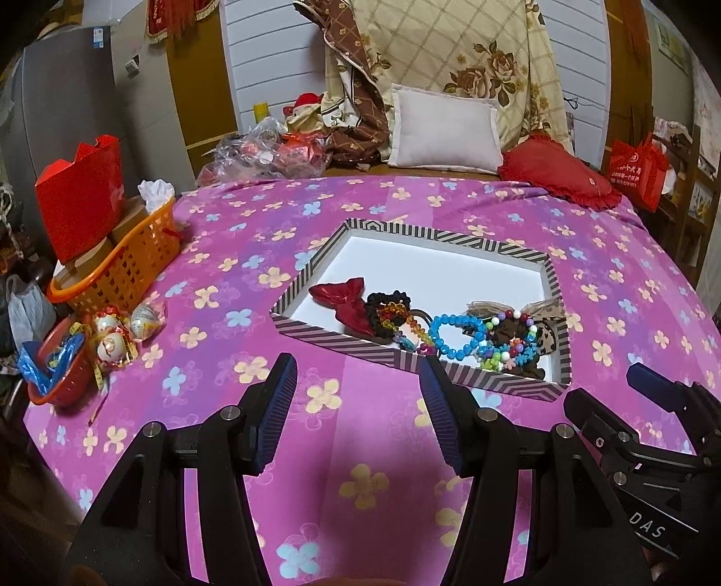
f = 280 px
Query: Assess if the spot at pixel (527, 358) is at a larger distance from the camera than the spot at pixel (400, 260). Write 1 for yes and 0 for no.
Result: 0
Query: Which has the lower depth value, the spot at pixel (419, 256) or the spot at pixel (522, 344)? Tell me briefly.
Result: The spot at pixel (522, 344), it seems.
Query: Tell me how much more distant the spot at pixel (262, 305) is than the spot at pixel (487, 418). Tell me briefly.
Result: By about 29.4 cm.
